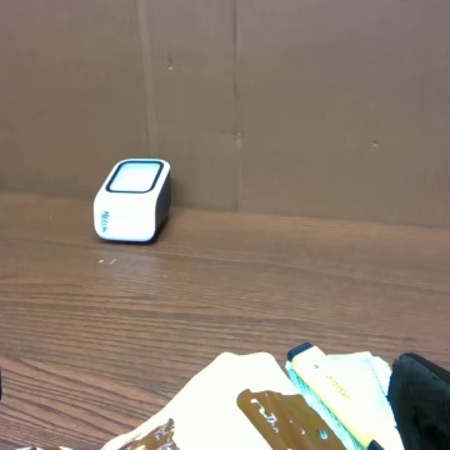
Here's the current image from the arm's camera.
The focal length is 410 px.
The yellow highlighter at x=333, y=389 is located 0.221 metres from the end effector's fingertips.
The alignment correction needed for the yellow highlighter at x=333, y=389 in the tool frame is 0.093 metres to the right and 0.149 metres down.
